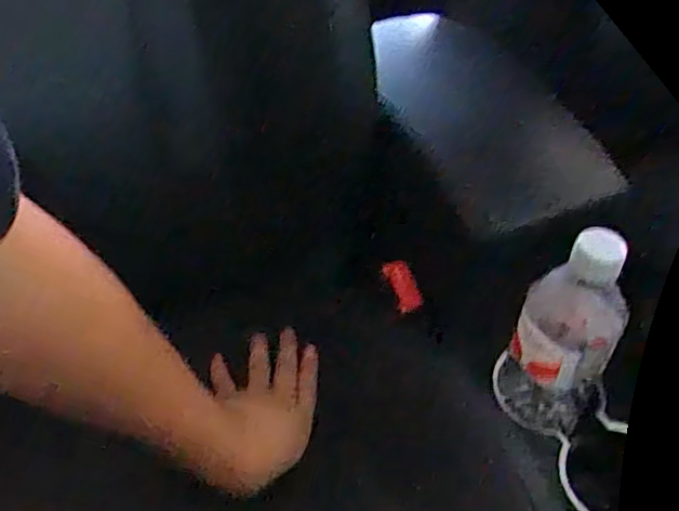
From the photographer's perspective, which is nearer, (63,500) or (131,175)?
(63,500)

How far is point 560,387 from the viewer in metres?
0.494

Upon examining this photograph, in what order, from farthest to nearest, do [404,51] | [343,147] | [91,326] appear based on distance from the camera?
[404,51]
[343,147]
[91,326]

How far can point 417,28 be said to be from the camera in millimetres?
681

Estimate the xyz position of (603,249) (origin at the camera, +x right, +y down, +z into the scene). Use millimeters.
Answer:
(176, -4, 454)

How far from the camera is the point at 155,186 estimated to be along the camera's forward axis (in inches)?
24.98

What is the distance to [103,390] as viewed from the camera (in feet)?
1.068

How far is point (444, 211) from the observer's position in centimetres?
62.3

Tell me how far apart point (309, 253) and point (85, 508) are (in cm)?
30.7

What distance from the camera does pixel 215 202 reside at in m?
0.632

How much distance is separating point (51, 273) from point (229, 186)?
0.352 metres

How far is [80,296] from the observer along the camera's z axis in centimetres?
30.0

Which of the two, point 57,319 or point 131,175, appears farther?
point 131,175

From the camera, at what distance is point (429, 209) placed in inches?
24.59

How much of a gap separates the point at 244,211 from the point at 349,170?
0.106m

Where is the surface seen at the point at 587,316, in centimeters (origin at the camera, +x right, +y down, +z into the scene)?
(17.0, 4.2, 46.8)

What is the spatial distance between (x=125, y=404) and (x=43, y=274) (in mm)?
82

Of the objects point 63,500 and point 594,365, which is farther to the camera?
point 594,365

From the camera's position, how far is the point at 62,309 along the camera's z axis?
0.976 ft

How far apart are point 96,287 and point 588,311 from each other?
32.3 cm

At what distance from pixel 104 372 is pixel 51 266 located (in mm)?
62

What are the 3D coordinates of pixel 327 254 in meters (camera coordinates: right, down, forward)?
(-0.012, -0.001, 0.646)

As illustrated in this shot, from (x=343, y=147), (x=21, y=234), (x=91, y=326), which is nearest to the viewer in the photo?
(x=21, y=234)
